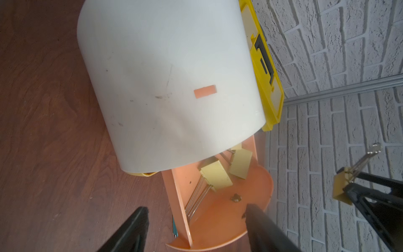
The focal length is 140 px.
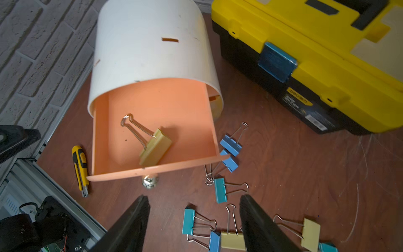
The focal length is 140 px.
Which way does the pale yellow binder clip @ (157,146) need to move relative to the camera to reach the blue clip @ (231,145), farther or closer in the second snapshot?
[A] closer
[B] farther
[B] farther
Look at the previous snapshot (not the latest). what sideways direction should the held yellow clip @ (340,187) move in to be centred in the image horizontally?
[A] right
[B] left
[B] left
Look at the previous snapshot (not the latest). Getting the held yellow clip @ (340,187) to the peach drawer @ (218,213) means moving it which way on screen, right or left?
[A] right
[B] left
[B] left
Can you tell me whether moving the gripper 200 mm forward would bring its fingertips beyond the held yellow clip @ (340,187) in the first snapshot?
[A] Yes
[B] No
[A] Yes
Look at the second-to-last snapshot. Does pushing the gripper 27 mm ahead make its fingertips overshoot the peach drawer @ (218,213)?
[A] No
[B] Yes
[A] No
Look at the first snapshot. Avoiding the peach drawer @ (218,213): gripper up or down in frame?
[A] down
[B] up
[B] up
